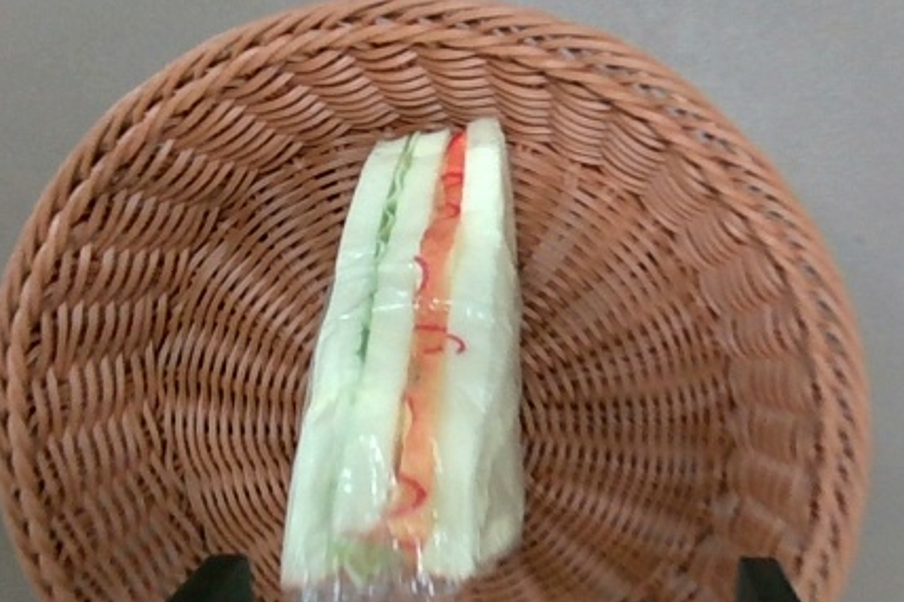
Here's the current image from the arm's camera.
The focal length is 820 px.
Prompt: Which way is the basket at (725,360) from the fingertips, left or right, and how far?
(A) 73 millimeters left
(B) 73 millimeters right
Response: B

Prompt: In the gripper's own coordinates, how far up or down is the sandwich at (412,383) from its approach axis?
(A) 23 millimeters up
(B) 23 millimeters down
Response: A

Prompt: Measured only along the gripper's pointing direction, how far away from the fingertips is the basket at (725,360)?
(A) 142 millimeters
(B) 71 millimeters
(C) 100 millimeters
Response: A

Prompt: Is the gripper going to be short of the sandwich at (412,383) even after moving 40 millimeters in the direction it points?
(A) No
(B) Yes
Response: B

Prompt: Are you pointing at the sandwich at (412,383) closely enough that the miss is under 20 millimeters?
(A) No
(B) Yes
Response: A

